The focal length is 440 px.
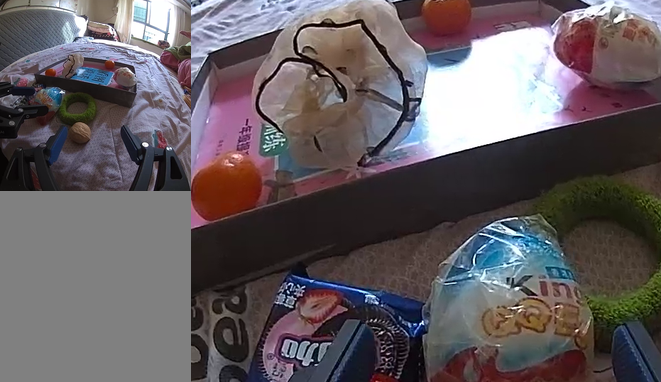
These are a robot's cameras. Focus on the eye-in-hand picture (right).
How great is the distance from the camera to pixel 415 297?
0.544 feet

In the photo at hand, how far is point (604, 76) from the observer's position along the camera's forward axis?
0.772 feet

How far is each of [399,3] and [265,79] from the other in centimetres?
16.4

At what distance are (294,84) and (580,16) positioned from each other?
0.170m

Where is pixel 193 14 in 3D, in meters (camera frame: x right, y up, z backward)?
(-0.309, 0.227, -0.479)

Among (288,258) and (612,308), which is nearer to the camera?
(612,308)

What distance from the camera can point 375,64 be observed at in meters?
0.200

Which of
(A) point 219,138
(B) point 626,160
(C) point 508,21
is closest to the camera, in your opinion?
(B) point 626,160

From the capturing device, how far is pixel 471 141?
23.1 centimetres

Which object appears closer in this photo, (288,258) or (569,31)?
(288,258)

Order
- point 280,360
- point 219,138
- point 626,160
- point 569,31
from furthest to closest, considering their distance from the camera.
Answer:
point 219,138 → point 569,31 → point 626,160 → point 280,360

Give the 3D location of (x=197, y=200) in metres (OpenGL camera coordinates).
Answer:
(-0.111, -0.003, -0.191)

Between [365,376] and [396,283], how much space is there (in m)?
0.064

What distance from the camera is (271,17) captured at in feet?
1.446

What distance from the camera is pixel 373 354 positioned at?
0.115 meters

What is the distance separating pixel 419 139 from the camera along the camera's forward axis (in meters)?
0.236

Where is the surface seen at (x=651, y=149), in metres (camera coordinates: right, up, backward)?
(0.116, 0.023, -0.206)

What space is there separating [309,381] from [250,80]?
300 millimetres

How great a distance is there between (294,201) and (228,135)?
14.2cm

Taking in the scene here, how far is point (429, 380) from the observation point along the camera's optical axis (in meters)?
0.115

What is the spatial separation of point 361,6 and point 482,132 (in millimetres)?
94

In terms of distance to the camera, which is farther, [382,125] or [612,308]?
[382,125]

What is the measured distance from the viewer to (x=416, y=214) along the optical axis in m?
0.188
